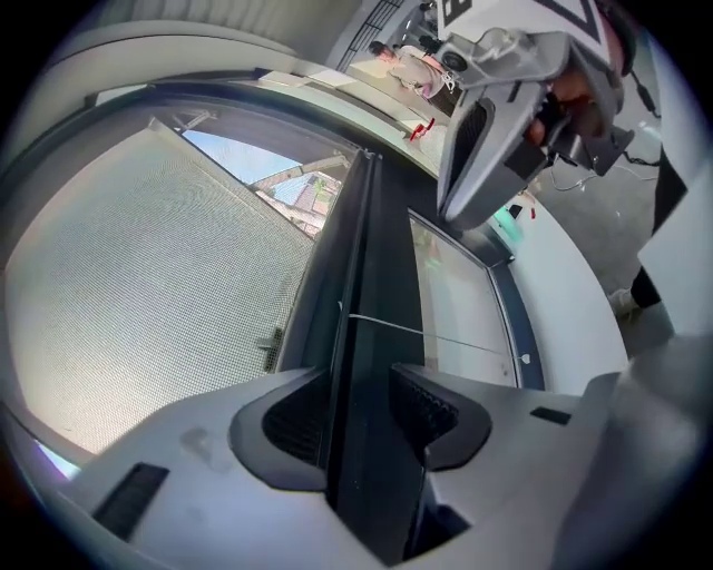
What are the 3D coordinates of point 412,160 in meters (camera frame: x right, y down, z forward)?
(0.135, -0.312, 0.363)

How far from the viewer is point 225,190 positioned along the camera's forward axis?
400 mm

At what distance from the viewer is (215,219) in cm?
36.8

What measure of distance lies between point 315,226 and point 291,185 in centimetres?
15.9

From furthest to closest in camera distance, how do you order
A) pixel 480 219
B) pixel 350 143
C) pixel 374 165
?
pixel 350 143
pixel 374 165
pixel 480 219

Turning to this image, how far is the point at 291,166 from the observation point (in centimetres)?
39.4

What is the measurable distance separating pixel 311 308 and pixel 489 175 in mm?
134

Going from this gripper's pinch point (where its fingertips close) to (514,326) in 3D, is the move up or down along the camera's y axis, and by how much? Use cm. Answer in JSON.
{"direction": "down", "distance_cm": 10.7}

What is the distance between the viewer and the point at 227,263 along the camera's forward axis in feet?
1.235

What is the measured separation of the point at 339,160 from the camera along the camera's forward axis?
36.8cm

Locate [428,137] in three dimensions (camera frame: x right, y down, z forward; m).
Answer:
(0.426, -0.906, 0.808)

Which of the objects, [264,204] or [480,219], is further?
[264,204]

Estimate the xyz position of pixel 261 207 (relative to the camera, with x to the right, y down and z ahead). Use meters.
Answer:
(-0.316, -0.244, 0.472)

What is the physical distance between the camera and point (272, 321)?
43.0 cm

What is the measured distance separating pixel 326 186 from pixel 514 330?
79.9 cm

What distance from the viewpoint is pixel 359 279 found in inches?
5.26

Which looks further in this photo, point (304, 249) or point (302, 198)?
point (304, 249)

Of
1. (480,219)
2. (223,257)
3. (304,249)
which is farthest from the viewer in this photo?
(304,249)

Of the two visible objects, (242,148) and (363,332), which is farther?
(242,148)

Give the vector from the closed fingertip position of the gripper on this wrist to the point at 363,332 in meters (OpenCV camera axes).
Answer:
(-0.005, -0.018, 0.008)

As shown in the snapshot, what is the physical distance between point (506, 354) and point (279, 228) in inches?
36.30

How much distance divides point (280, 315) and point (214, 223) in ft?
1.056

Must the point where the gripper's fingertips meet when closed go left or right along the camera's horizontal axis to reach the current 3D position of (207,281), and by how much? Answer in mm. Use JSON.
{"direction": "left", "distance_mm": 373}

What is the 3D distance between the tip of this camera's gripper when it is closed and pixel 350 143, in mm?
431

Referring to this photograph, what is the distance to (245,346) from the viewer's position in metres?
0.354

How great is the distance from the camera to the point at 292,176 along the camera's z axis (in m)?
0.407

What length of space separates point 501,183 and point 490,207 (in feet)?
0.061
